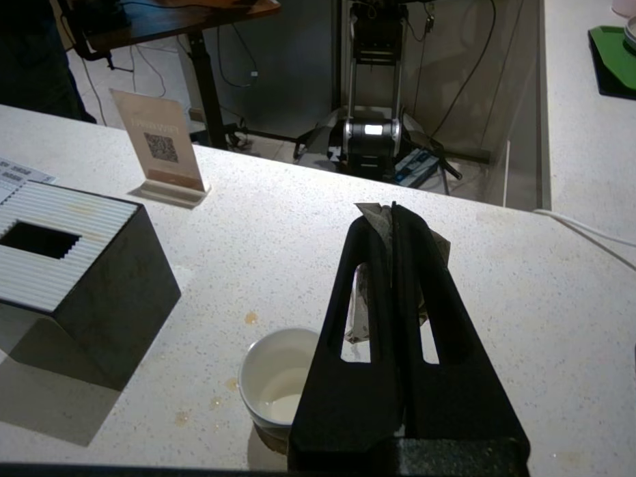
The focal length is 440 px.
The camera sees pixel column 585, row 210 at a depth of 0.616 m.
Between pixel column 114, row 152 and the cup at column 278, row 382, the distance is 0.537 m.
Seen from the camera, pixel column 121, row 378 lies at a depth of 0.473 m.
Pixel column 232, row 388 and pixel column 585, row 210 sit about 0.540 m from each other.
Checking pixel column 114, row 152 against the cup at column 278, row 382, the farther from the camera turns out to be pixel column 114, row 152.
